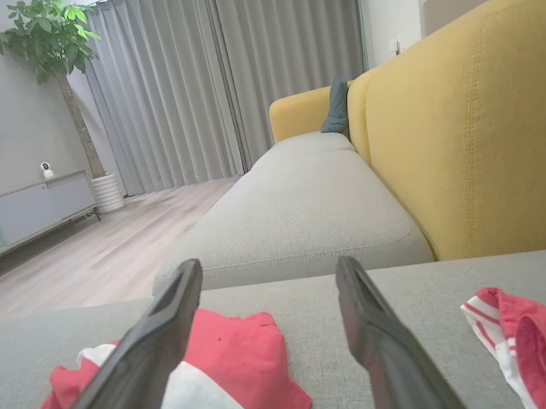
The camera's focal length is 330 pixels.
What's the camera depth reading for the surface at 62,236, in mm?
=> 2787 millimeters.
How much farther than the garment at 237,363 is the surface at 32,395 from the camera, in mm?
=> 106 millimeters.
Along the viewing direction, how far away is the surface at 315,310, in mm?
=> 343 millimeters.
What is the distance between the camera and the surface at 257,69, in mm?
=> 3643 millimeters.
